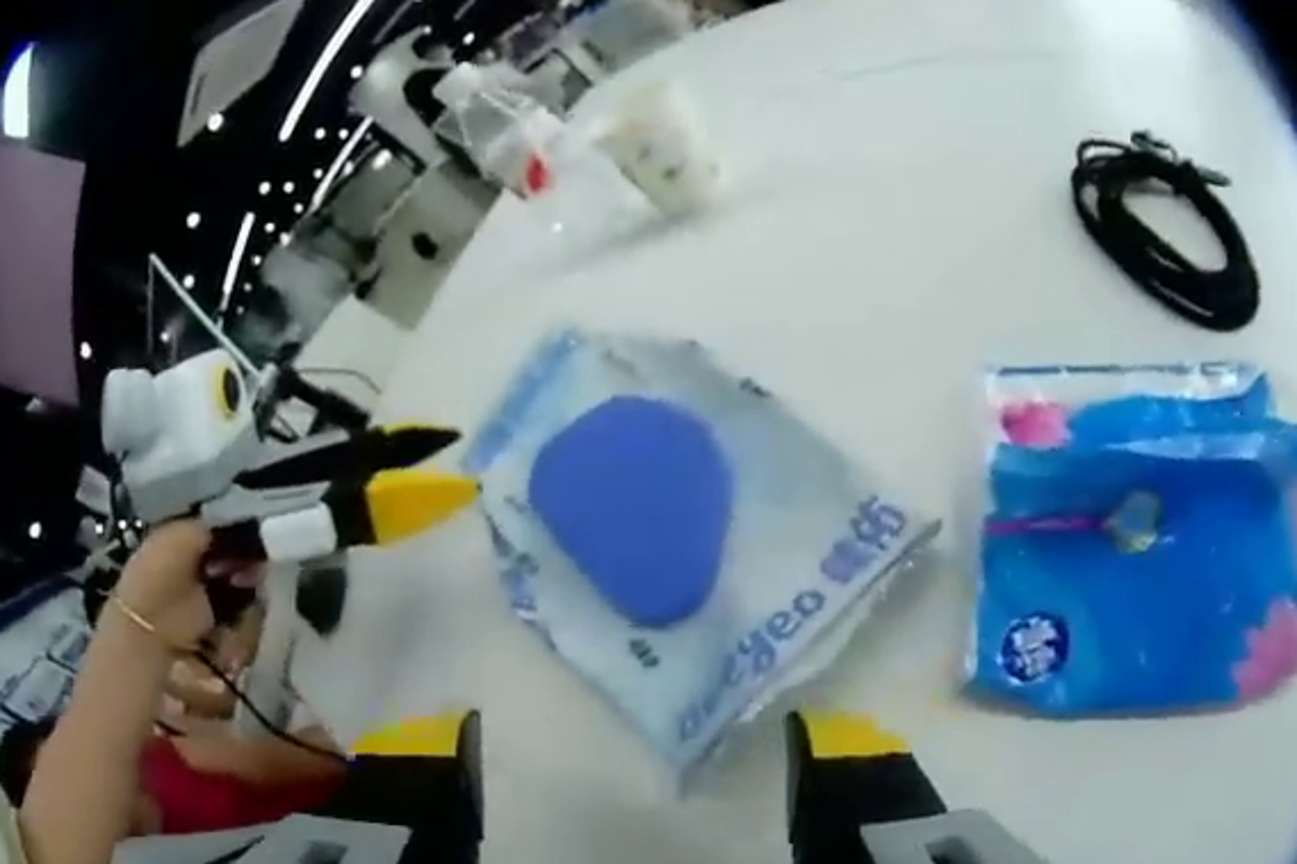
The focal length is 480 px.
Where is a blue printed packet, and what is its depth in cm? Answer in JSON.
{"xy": [819, 539], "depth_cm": 13.6}
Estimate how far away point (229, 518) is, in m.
0.149
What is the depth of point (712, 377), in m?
0.180
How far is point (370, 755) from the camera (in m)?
0.079
